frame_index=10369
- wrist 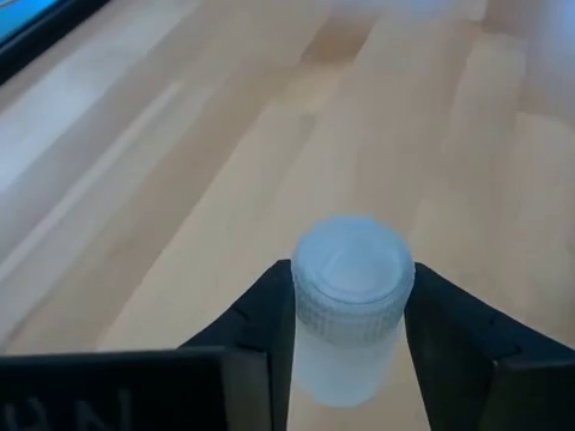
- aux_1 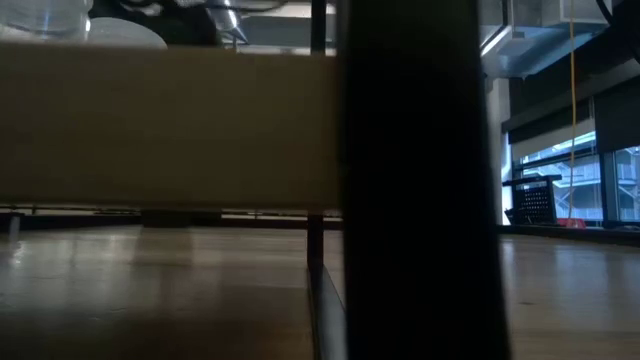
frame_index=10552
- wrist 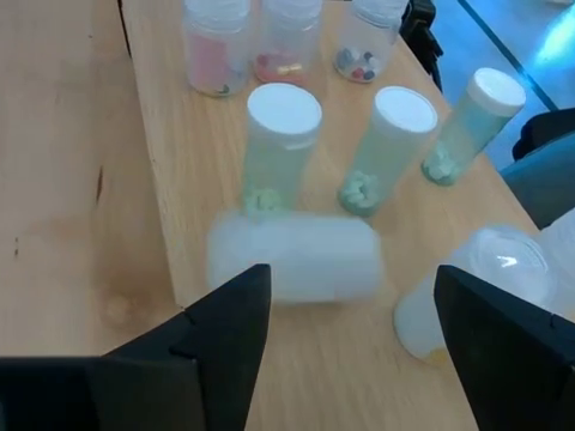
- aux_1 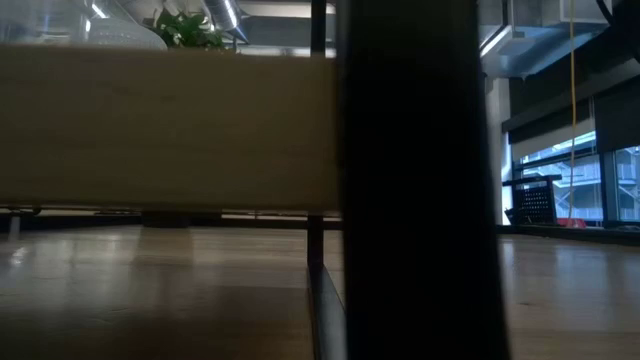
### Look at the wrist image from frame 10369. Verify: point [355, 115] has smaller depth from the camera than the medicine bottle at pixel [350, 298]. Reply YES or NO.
NO

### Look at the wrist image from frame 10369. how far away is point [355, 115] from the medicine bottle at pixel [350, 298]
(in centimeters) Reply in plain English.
From the medicine bottle at pixel [350, 298] to point [355, 115] it is 23.9 centimetres.

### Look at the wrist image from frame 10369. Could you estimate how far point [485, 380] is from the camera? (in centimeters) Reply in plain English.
The estimated depth of point [485, 380] from the camera is 6.0 centimetres.

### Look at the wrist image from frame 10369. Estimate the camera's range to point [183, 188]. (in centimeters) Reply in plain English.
Measured from the camera, point [183, 188] is 28.3 centimetres away.

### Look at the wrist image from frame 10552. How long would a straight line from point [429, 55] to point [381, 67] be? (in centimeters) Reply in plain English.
A straight line from point [429, 55] to point [381, 67] would be 9.1 centimetres long.

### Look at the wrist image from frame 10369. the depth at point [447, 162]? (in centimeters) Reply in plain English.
Relative to the camera, point [447, 162] sits at a depth of 27.1 centimetres.

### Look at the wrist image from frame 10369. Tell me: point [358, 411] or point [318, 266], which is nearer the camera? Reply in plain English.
Weighing point [358, 411] against point [318, 266] for camera distance, the nearer is point [318, 266].

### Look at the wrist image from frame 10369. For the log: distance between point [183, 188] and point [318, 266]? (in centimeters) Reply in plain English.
A string stretched from point [183, 188] to point [318, 266] would measure 20.4 centimetres.

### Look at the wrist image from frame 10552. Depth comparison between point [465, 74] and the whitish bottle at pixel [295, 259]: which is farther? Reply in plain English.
Comparing point [465, 74] with the whitish bottle at pixel [295, 259], the object at greater depth is point [465, 74].

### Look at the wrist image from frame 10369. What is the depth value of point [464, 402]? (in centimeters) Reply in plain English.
From where the picture was taken, point [464, 402] is about 6.8 centimetres away.

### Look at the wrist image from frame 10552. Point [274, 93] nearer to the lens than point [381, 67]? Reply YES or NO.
YES

